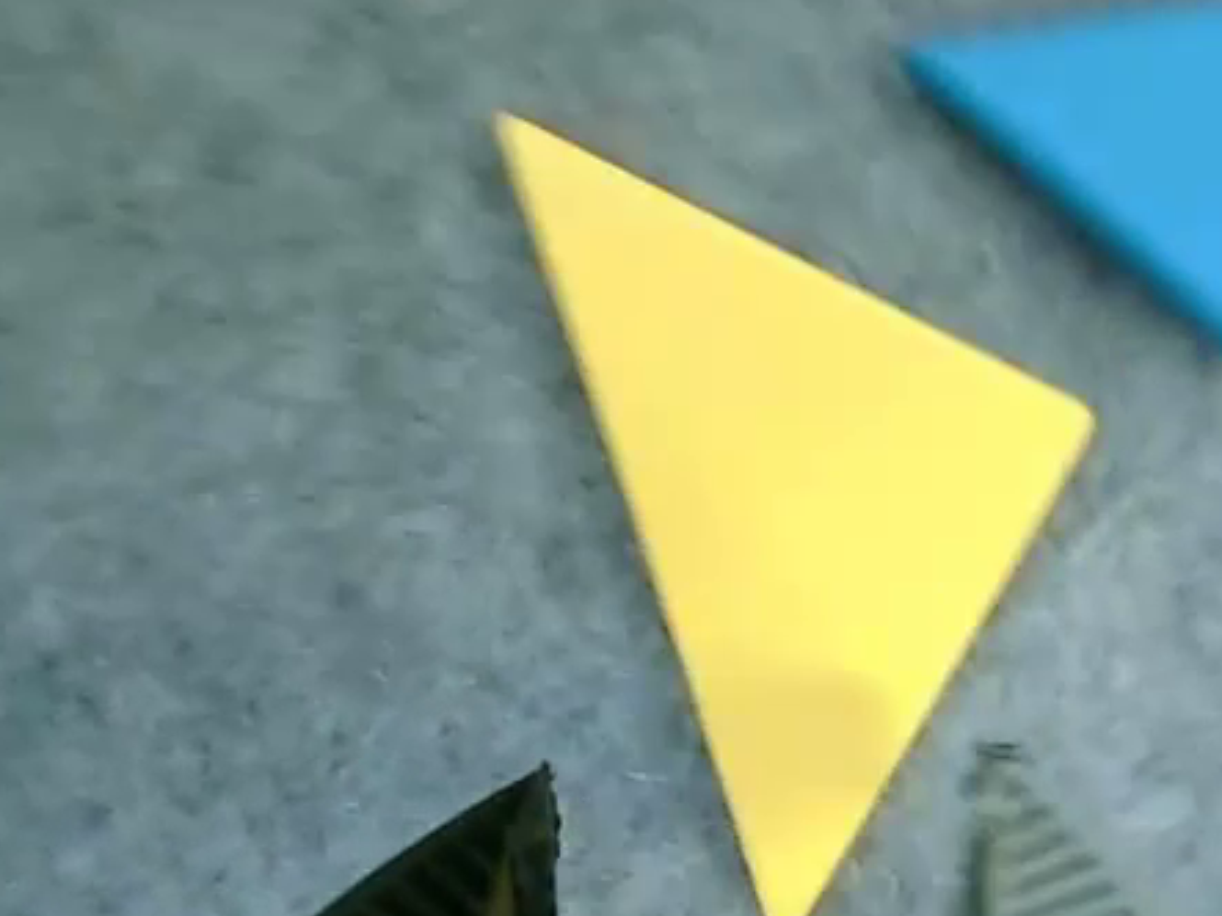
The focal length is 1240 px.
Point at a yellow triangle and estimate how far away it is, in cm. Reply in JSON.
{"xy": [806, 489], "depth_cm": 13.6}
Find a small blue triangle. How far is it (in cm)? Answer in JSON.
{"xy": [1135, 147], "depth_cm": 12.0}
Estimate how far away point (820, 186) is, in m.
0.134
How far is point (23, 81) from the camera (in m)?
0.144
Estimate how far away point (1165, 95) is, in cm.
11.9
